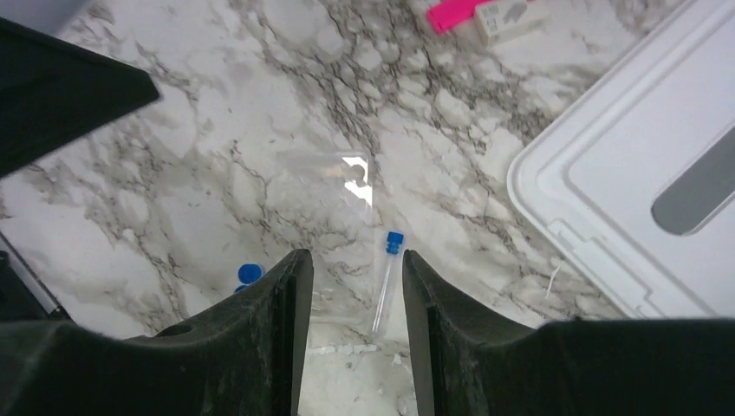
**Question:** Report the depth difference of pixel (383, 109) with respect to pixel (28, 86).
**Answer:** Around 20.1 centimetres deeper.

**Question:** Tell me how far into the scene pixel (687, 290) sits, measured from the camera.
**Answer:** Roughly 26.1 centimetres.

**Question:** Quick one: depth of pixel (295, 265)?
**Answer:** 12.2 centimetres.

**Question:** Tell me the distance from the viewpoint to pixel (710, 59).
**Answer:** It's 29.0 centimetres away.

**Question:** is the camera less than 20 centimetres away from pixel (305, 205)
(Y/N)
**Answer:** N

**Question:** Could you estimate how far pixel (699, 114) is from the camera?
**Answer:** That's 28.2 centimetres.

